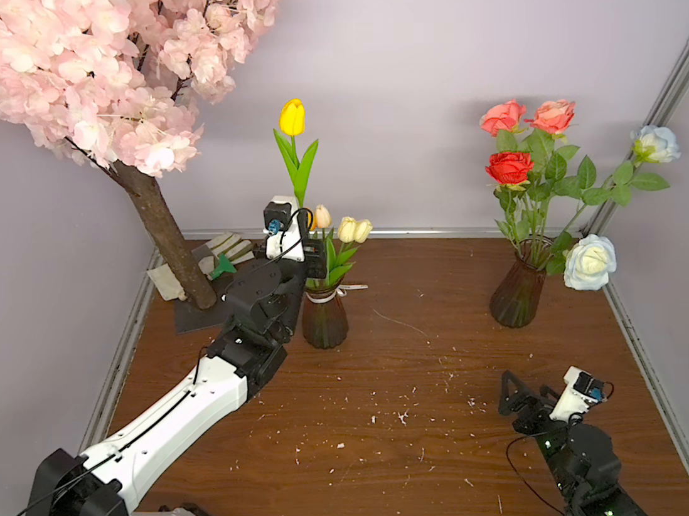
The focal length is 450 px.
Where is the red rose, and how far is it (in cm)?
(509, 170), 79.2 cm
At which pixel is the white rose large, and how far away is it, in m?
(587, 266), 0.706 m
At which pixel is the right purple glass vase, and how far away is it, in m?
(516, 297), 0.975 m
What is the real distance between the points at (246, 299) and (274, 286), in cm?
3.5
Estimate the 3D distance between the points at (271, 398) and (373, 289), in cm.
36.3
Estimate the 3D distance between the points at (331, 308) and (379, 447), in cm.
28.5
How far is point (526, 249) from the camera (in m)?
0.940
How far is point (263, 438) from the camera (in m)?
0.888
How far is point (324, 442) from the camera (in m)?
0.878
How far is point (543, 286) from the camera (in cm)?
95.9
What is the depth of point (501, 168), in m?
0.794
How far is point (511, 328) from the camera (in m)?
1.038
